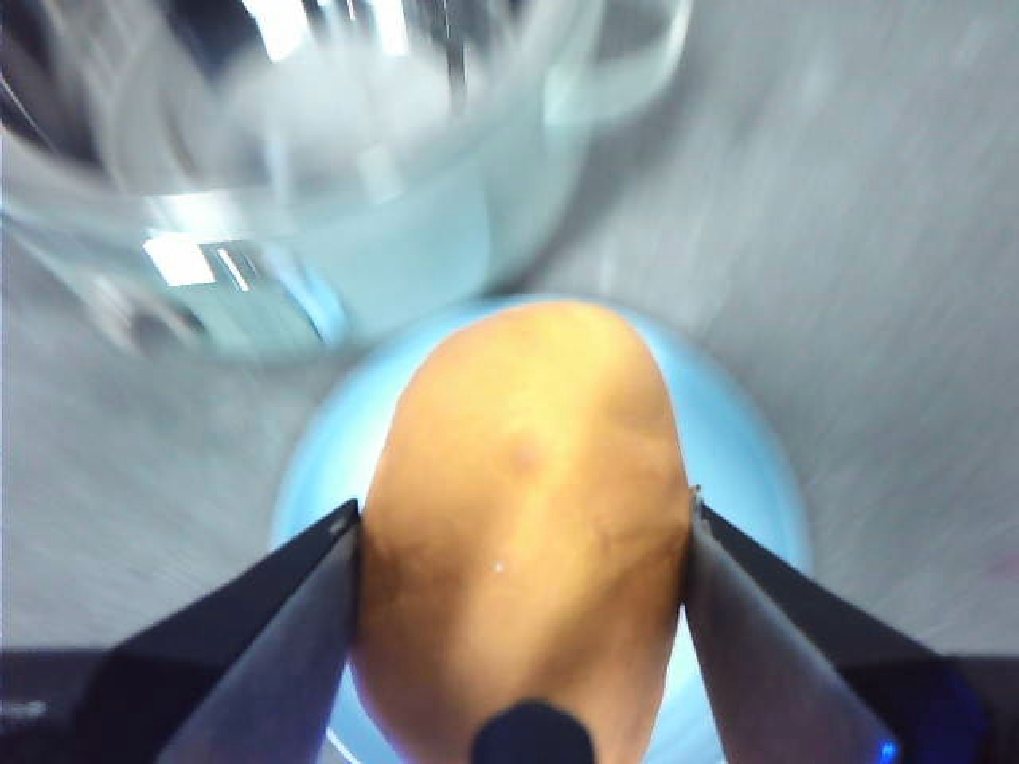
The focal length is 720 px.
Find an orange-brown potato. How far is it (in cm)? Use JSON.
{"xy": [529, 505], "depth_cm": 10.0}
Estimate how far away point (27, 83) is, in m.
0.26
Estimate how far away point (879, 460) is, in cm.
30.4
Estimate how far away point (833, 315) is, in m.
0.32
